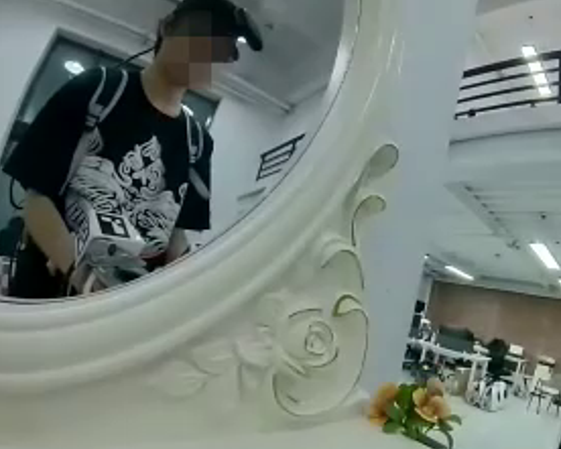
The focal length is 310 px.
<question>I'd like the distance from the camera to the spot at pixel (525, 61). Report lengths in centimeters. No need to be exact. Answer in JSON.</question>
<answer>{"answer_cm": 225}</answer>
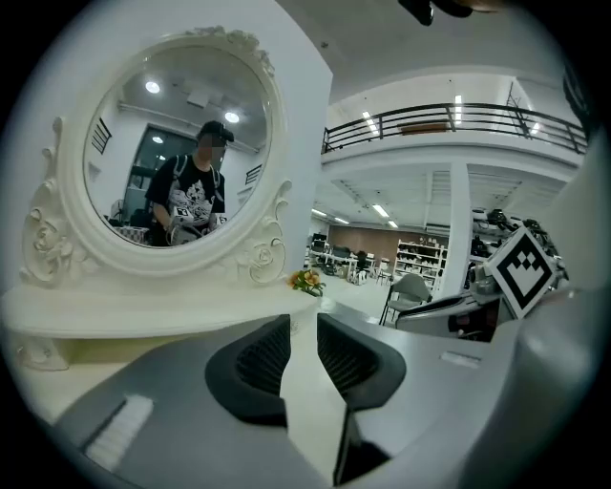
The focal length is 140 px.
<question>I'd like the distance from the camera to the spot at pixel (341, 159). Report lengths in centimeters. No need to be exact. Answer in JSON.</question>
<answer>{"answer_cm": 243}</answer>
